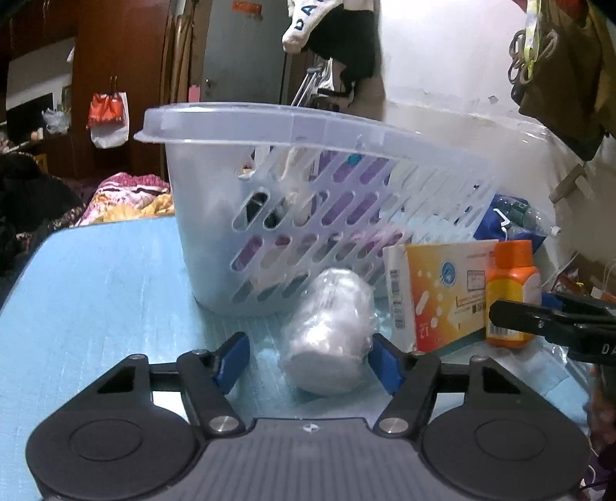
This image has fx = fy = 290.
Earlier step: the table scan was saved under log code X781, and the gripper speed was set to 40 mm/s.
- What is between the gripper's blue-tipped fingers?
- A shiny, plastic-wrapped white roll
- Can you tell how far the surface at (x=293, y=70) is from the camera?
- 220.3 centimeters
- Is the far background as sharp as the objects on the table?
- No, the far background looks softer and less sharp than the objects on the table.
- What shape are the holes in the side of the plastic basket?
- Slanted, elongated slots
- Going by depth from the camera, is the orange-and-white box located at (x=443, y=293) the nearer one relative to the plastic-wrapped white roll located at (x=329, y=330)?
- no
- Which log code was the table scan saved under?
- The table scan was saved under log code X781.
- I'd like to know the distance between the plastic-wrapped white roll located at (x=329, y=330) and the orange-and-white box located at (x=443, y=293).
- 9.4 centimeters
